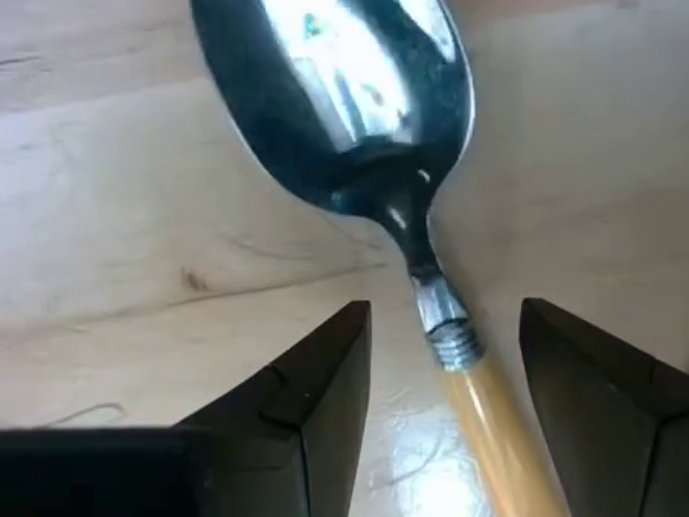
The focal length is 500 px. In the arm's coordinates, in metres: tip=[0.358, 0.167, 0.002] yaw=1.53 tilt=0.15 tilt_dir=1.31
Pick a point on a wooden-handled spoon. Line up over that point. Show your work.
Wooden-handled spoon: pixel (368, 116)
Going straight down, the gripper lands at: (449, 308)
Gap right in the picture ≈ -0.017 m
Gap up in the picture ≈ 0.044 m
Picture right, in the arm's axes = (cos(yaw), sin(yaw)) = (cos(1.53), sin(1.53)) = (0.041, 0.999)
Picture up, in the arm's axes = (-sin(yaw), cos(yaw)) = (-0.999, 0.041)
Move = gap right * picture right + gap up * picture up = -0.017 * (0.041, 0.999) + 0.044 * (-0.999, 0.041) = (-0.045, -0.015) m
Goal = tip + move = (0.358, 0.167) + (-0.045, -0.015) = (0.313, 0.152) m
Length of the move = sqrt((-0.045)^2 + (-0.015)^2) = 0.047 m
Lined up to begin with (within 0.02 m)? 0.047 >= 0.02, so no
